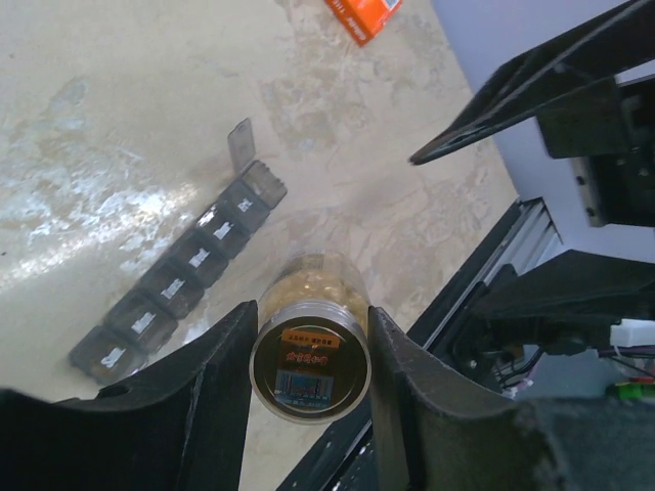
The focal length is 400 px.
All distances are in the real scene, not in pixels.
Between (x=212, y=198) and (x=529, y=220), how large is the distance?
0.549 meters

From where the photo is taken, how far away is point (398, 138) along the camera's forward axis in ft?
1.614

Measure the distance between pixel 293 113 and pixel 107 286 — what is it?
0.234 meters

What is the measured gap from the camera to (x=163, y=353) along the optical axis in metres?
0.280

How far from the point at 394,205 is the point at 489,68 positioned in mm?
355

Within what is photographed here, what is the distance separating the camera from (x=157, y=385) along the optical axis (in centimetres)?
7.6

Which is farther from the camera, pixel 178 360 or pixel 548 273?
pixel 548 273

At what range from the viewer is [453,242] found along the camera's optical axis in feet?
1.722

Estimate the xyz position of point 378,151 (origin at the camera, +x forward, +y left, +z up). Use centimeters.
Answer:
(46.3, -5.1, 11.2)

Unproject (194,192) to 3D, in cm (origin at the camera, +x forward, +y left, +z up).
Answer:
(31.6, 11.1, 4.4)

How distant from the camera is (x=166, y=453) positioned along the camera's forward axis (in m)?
0.064

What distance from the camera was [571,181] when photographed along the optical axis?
65.7 cm

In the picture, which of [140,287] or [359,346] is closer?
[359,346]

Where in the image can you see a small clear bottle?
(309, 353)

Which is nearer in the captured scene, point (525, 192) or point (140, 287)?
point (140, 287)

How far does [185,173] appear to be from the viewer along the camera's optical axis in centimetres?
31.4

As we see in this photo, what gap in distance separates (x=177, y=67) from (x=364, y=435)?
1.205 feet

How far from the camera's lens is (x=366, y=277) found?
41.6cm
